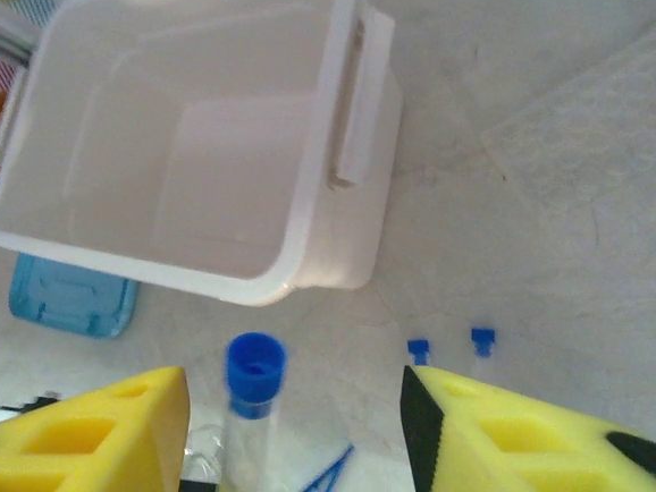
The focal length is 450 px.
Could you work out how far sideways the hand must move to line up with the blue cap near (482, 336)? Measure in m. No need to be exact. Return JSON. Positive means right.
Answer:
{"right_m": 0.14}
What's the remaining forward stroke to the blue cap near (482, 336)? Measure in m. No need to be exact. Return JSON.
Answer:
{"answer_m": 0.18}
